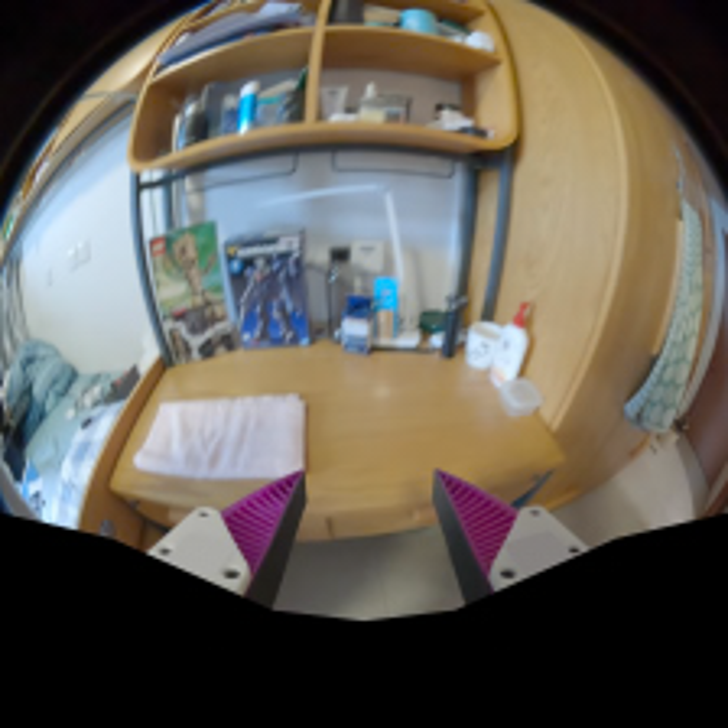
Looking through the camera, the spot at [456, 271] is about 853 mm away.
Measured from the camera, the spot at [401, 193] is 713 mm away.
The real-world distance between the spot at [401, 193] and the spot at [248, 307] is approximately 533 mm.
